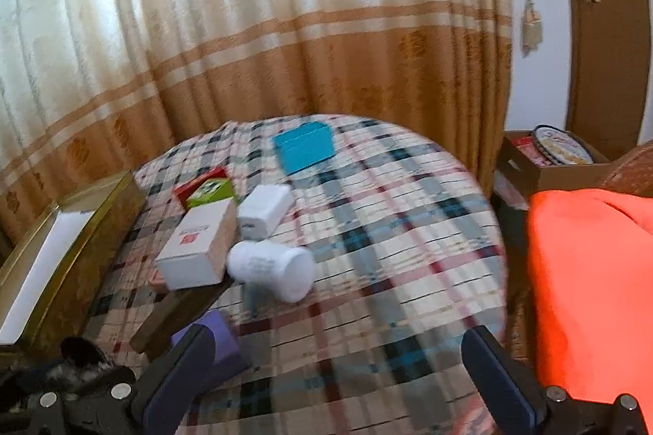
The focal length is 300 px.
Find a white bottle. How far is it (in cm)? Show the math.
Pixel: (275, 269)
Edges: (266, 289), (277, 242)
Apparent size = √((277 - 266)² + (289 - 242)²) = 48 px
Physical size ≈ 3.0 cm
Distance = focal length · physical size / apparent size = 300 · 3.0 / 48 = 18.8 cm
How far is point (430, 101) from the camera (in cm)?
73.5
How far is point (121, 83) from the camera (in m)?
0.543
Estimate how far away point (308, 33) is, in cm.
54.5
